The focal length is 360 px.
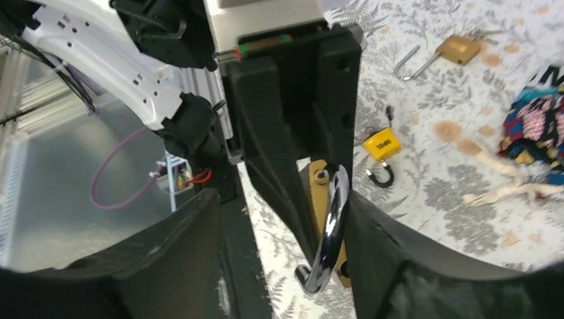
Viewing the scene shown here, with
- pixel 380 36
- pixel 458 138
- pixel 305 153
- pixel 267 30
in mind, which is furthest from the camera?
pixel 380 36

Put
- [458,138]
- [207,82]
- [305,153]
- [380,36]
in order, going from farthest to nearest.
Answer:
[207,82]
[380,36]
[458,138]
[305,153]

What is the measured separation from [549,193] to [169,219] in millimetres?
493

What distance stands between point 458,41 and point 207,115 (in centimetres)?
44.6

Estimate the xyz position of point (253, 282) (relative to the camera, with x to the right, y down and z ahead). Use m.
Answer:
(-0.041, 0.176, 0.518)

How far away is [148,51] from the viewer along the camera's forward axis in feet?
0.99

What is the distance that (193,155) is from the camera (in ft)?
1.93

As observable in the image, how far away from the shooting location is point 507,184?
0.49m

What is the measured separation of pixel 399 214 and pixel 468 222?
0.290 ft

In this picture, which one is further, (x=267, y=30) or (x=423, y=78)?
(x=423, y=78)

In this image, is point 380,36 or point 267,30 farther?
point 380,36

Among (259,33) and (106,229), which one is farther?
(106,229)

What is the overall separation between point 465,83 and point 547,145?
183mm

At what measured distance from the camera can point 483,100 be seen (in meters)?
0.56

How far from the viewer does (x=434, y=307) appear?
0.06m

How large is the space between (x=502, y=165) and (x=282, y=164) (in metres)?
0.43

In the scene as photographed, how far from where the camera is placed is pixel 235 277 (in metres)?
0.53

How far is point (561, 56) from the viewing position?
56.1 centimetres

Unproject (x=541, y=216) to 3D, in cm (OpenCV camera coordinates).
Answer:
(33.4, 7.3, 45.9)

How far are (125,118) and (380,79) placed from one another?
0.53 m

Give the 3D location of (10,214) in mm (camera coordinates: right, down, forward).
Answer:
(-545, 111, 715)

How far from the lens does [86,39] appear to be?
434 millimetres

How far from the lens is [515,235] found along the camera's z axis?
0.46m
